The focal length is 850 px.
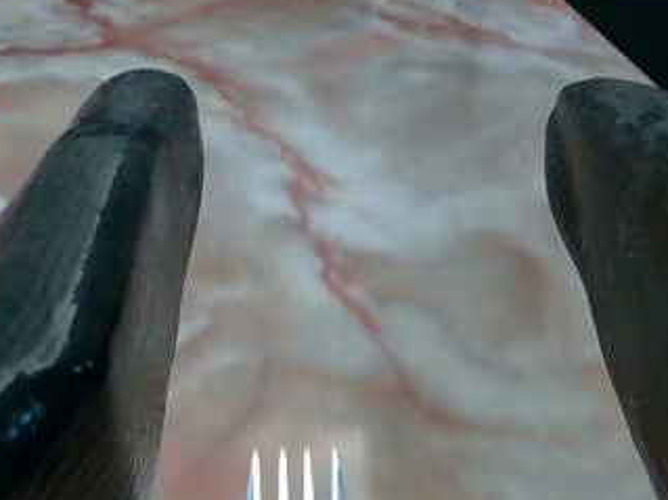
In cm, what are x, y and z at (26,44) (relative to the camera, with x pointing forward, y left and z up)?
(45.8, 17.5, 11.6)

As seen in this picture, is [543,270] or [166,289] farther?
[543,270]

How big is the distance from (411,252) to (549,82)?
7.34 inches

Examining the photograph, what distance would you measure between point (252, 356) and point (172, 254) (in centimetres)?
17.2

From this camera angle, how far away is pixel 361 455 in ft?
0.727

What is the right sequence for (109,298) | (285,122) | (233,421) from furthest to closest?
(285,122) → (233,421) → (109,298)

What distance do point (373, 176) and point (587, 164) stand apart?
0.835ft

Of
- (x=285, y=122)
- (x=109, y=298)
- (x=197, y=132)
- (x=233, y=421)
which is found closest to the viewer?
(x=109, y=298)

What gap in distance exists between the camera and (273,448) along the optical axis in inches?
8.71

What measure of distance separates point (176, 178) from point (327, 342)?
17.8cm

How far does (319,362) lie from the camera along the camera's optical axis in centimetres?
25.0

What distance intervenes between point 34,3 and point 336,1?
199 millimetres

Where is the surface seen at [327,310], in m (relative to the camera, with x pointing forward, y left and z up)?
(0.270, 0.003, -0.018)

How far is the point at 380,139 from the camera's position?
37.6cm

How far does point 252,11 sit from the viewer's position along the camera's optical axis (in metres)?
0.529

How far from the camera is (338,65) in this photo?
1.475 ft

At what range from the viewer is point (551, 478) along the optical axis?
22.0 cm

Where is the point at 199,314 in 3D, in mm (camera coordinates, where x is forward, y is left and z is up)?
(265, 42, -20)

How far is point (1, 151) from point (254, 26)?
20.5 cm

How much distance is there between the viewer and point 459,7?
556 mm

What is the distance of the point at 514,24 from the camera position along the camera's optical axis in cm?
53.1

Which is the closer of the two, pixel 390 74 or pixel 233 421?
pixel 233 421
